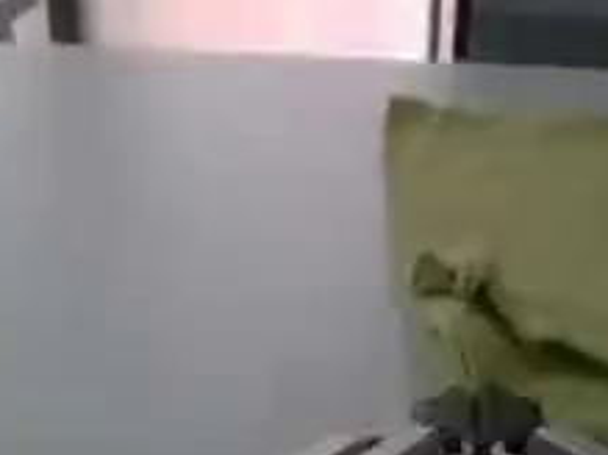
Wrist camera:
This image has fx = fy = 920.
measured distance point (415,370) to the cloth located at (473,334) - 2 cm
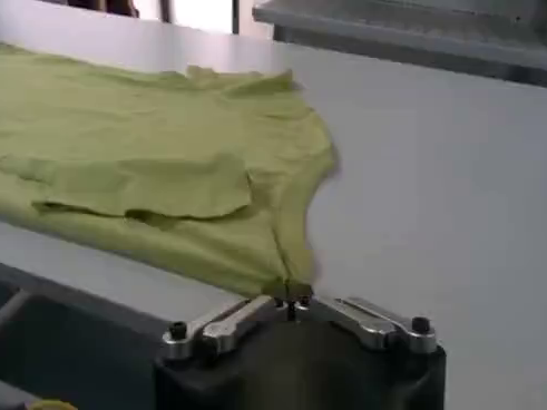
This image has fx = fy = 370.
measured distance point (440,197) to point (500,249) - 7 cm
